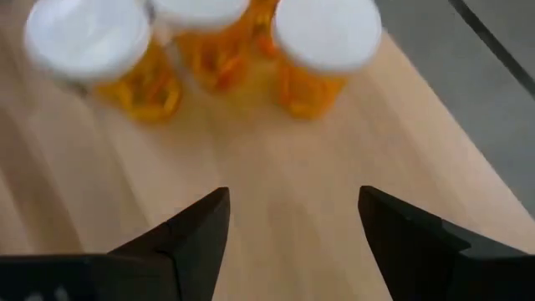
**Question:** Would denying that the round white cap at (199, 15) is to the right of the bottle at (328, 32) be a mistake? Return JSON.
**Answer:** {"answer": "no"}

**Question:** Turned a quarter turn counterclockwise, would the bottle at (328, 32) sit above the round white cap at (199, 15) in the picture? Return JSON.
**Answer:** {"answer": "yes"}

